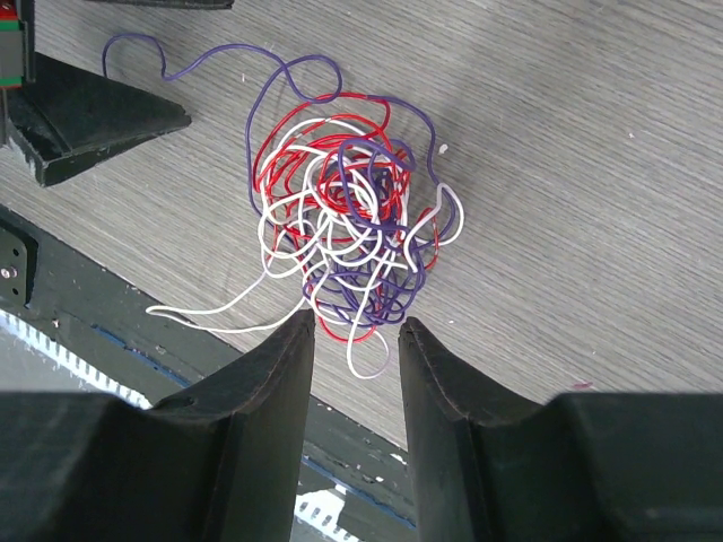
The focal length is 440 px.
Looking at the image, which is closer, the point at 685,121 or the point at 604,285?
the point at 685,121

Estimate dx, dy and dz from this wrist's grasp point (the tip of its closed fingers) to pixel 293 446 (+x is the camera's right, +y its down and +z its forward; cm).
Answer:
(-1.4, 2.4, -4.3)

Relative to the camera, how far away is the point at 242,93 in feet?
0.788

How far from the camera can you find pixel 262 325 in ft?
0.986

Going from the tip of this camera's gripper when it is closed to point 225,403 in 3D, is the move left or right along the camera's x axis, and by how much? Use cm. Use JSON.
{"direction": "left", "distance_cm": 2.0}

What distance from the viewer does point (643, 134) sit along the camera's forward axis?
0.189m

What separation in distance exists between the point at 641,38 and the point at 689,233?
0.286ft

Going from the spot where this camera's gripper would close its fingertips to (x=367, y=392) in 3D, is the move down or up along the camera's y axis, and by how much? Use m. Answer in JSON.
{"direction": "down", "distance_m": 0.063}

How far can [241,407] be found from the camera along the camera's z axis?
0.072m

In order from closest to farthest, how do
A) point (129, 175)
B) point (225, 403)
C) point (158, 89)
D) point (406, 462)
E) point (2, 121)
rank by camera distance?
1. point (225, 403)
2. point (2, 121)
3. point (158, 89)
4. point (129, 175)
5. point (406, 462)

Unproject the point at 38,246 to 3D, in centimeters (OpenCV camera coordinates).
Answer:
(-25.4, -1.9, 34.3)

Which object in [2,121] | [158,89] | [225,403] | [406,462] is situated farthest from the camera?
[406,462]

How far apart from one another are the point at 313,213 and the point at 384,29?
9.7 cm

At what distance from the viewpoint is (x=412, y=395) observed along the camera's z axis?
0.346 ft

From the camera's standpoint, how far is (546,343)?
0.241 metres

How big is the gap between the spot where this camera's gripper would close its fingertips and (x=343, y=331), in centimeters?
13.3

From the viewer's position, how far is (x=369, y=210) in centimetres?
20.5

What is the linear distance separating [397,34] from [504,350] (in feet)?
0.572

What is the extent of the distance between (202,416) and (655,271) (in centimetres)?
21.9

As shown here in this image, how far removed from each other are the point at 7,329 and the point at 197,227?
25.4 cm

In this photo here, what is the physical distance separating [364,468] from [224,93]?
0.877ft

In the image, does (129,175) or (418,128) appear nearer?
(418,128)

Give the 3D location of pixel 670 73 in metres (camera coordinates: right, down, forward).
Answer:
(0.125, -0.080, 0.178)

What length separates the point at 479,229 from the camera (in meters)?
0.228

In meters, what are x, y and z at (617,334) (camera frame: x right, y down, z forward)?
(0.131, 0.033, 0.226)

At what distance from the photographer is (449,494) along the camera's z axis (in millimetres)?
65
